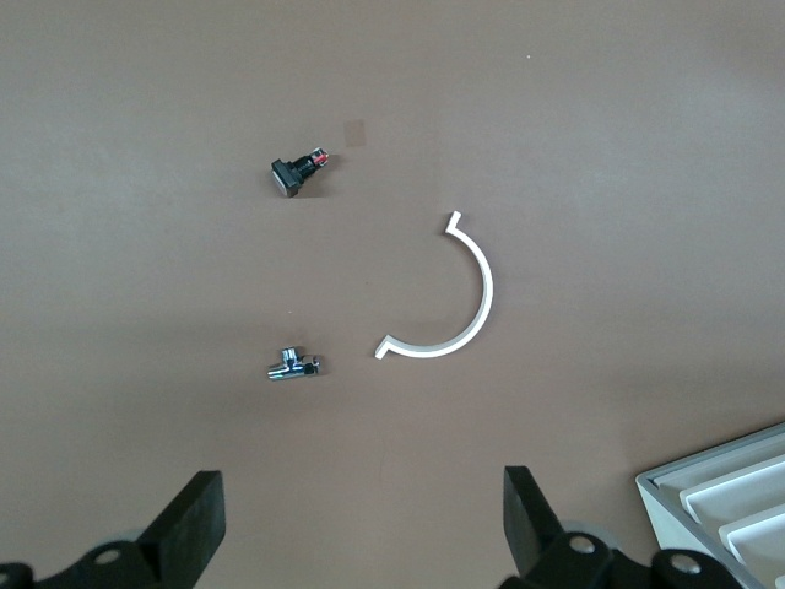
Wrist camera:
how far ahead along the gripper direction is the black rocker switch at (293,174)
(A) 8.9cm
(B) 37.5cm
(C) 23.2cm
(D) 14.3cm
B
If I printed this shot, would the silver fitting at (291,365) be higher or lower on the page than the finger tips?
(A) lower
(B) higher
B
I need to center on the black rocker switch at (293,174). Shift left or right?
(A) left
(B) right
A
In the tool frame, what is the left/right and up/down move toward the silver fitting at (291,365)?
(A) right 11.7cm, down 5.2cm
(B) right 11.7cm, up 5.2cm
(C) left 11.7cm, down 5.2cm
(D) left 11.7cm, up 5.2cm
C
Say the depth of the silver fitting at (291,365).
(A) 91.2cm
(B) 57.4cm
B
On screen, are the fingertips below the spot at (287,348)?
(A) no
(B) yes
B
